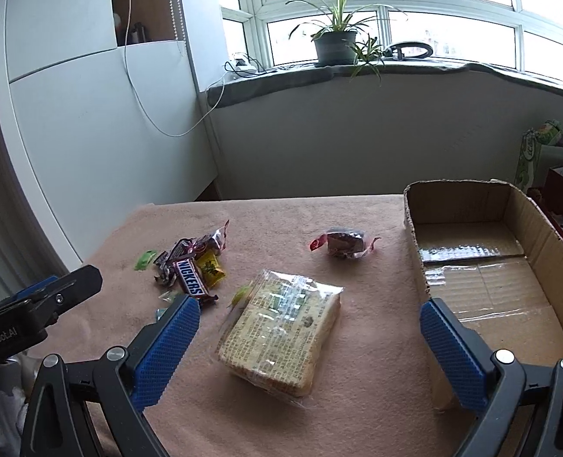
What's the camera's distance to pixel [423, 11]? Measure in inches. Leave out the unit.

36

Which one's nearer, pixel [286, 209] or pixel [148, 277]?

pixel [148, 277]

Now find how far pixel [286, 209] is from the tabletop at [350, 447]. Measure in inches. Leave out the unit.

14

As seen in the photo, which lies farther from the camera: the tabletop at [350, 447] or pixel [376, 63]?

pixel [376, 63]

